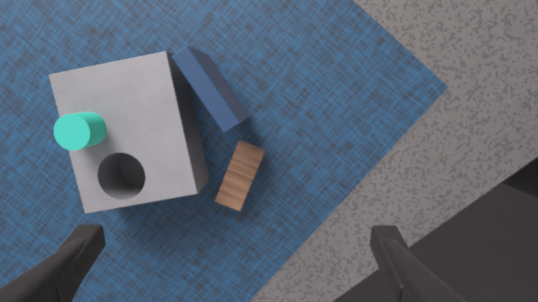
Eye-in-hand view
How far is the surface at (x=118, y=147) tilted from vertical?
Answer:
around 90°
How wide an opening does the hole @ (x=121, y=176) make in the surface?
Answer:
around 3.8 centimetres
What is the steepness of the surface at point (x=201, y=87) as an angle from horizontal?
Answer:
around 0°
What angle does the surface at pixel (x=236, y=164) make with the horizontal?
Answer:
around 0°
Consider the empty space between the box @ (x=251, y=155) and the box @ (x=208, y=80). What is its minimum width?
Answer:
around 1.4 centimetres
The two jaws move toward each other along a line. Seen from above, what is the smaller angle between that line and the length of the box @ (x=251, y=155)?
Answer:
around 68°
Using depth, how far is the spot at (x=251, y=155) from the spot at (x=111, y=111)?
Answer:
around 11.6 centimetres
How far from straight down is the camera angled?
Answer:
around 9°
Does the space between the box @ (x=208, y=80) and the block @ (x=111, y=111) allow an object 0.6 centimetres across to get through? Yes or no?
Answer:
yes
